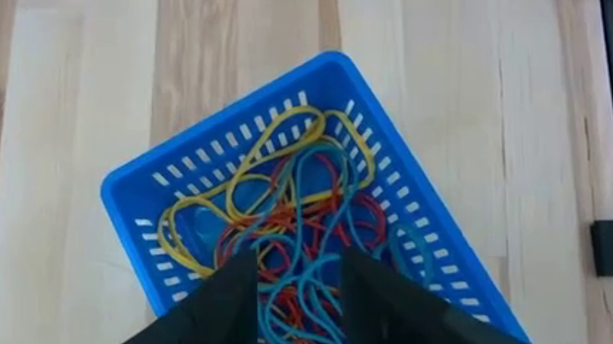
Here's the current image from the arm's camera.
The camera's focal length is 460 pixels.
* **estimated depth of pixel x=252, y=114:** 190 millimetres
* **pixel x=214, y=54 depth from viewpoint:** 250 millimetres
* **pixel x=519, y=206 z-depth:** 231 millimetres
